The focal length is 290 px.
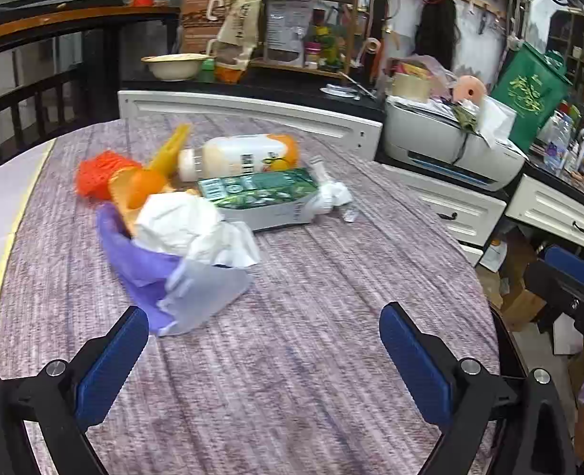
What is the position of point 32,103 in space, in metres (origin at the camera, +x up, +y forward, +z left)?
(0.594, 0.808, 1.150)

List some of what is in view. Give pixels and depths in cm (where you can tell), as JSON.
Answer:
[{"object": "orange net", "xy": [99, 176]}, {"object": "printer", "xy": [449, 143], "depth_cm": 61.7}, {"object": "round purple-clothed table", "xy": [311, 333], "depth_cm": 21.6}, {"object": "crumpled white tissue", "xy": [187, 229], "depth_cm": 21.4}, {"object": "orange cap", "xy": [147, 183], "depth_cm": 23.5}]

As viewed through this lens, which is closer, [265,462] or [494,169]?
[265,462]

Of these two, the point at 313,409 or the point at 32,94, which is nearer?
the point at 313,409

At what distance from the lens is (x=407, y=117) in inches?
24.27

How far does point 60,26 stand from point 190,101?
47.3 centimetres

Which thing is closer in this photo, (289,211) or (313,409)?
(313,409)

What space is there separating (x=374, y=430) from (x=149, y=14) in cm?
123.1

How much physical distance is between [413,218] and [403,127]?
38.3 cm

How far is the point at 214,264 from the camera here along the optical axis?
230 millimetres

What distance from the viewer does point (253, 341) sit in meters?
0.204

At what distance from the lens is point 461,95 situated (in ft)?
2.731

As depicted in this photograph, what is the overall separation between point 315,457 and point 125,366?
0.432 feet

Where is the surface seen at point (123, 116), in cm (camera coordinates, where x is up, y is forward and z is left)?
(38.7, 76.9, 53.5)

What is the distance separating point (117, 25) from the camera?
0.899m

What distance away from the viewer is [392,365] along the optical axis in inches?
7.93

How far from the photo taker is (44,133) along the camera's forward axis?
0.938 metres

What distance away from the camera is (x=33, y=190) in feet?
0.964
